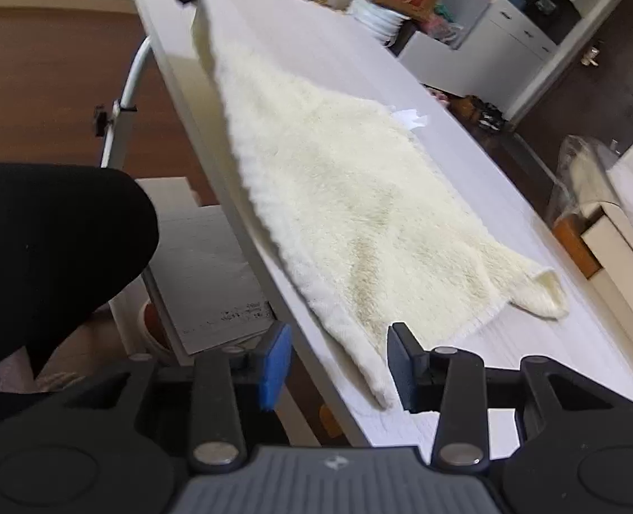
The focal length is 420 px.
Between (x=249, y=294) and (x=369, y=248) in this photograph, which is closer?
(x=369, y=248)

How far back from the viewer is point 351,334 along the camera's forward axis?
20.1 centimetres

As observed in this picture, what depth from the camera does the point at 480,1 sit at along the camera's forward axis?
2.036 meters

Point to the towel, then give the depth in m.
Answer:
(365, 204), 0.284 m

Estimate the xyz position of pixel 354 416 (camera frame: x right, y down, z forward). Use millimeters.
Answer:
(17, 74, 183)

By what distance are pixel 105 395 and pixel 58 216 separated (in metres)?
0.313

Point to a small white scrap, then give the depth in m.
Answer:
[409,116], 0.438 m

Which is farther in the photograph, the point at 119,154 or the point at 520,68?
the point at 520,68

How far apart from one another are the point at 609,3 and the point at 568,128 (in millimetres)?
1183

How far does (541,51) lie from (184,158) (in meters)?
2.906

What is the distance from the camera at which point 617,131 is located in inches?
99.73

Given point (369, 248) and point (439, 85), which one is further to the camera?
point (439, 85)

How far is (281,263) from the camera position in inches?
8.72

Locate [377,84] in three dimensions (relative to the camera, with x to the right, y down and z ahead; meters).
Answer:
(0.070, -0.200, 0.454)

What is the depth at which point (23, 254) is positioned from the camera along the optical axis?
281 millimetres

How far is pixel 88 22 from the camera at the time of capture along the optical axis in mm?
1376

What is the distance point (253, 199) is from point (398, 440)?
149mm

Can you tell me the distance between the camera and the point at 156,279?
542 millimetres

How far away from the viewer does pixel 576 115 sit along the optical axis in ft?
9.151
